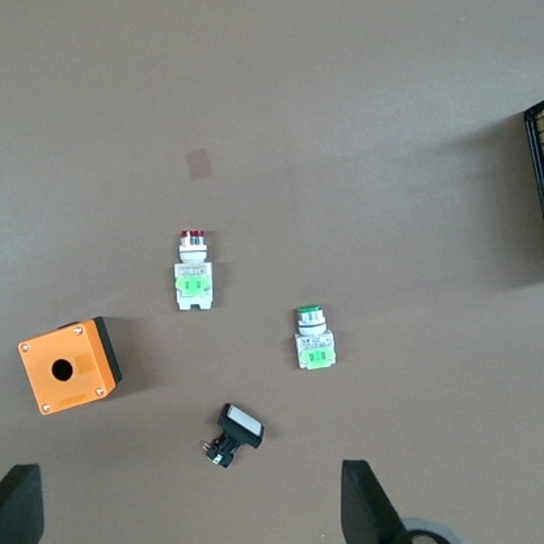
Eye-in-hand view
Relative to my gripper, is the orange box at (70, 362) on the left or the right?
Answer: left
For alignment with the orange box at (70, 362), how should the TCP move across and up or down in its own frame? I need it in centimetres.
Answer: left 14.4 cm and down 4.6 cm
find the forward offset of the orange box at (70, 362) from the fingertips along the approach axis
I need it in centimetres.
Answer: 33.0 cm
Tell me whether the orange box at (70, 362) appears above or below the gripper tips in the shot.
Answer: above
